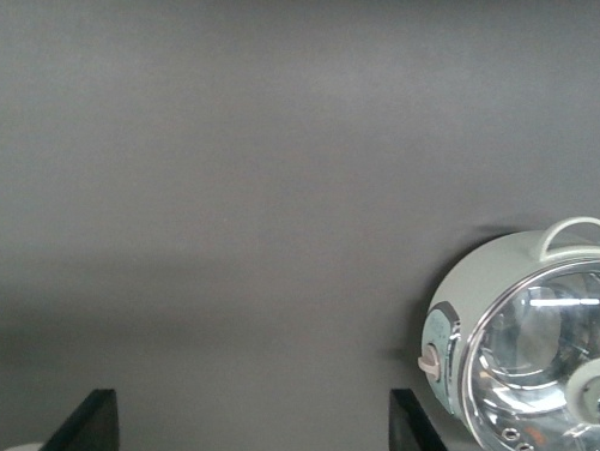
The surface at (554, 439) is 11.4 cm above the table.
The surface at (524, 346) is 4.6 cm above the table.
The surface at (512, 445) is 12.2 cm above the table.
